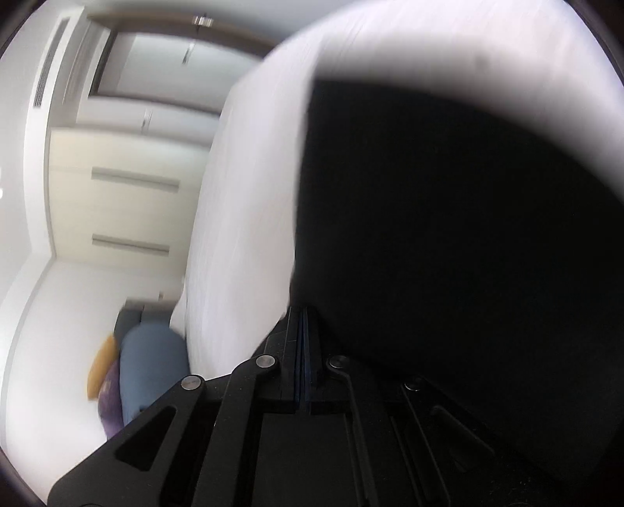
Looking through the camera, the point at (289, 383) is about seventy-two millimetres away.
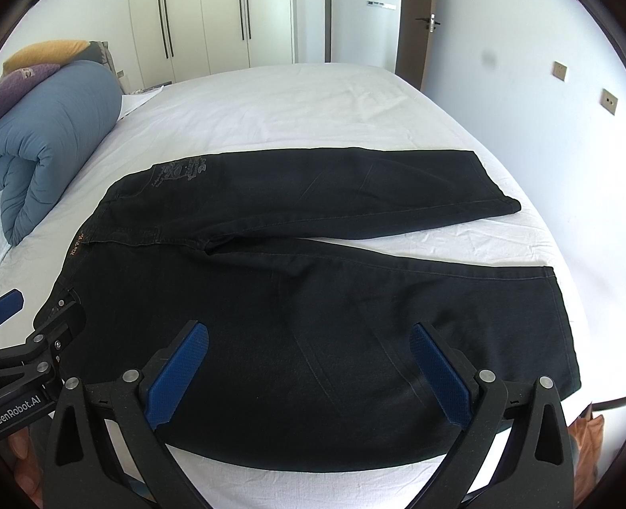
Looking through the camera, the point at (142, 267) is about two hundred forty-six millimetres away.
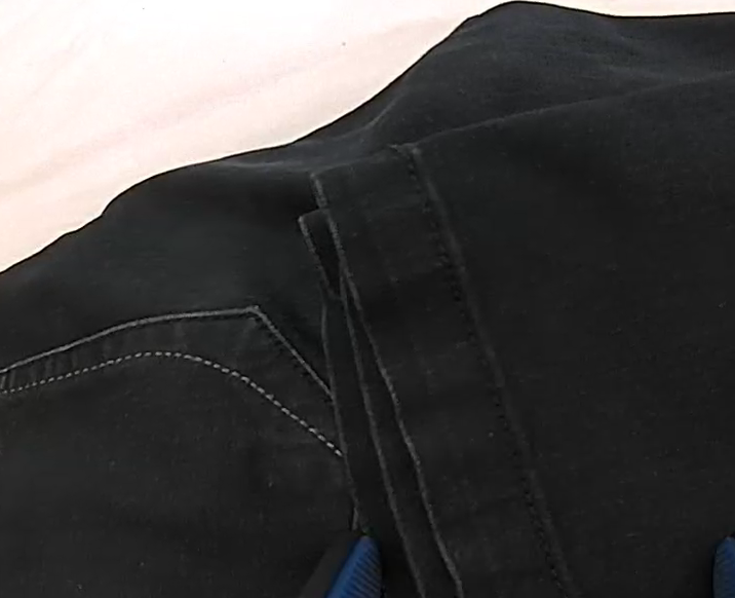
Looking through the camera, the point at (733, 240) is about one hundred sixteen millimetres away.
